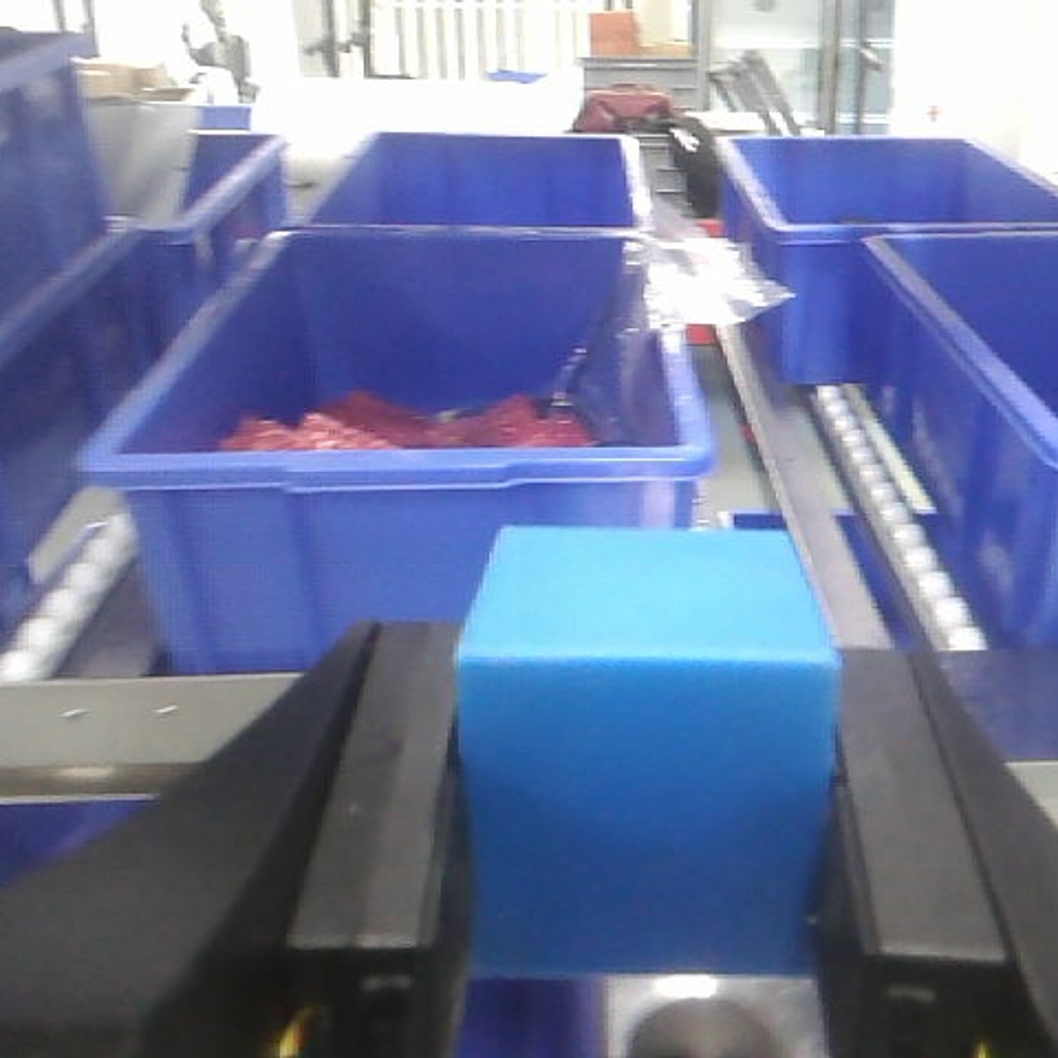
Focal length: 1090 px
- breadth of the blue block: 33 mm
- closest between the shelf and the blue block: The blue block
